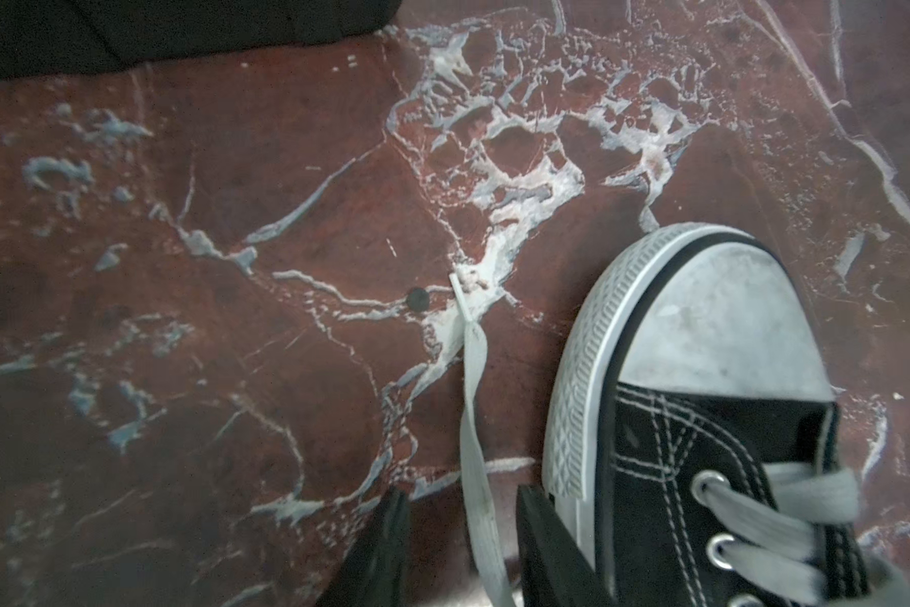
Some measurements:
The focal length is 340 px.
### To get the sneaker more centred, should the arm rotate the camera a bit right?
Yes

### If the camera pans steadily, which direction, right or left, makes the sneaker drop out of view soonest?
Left

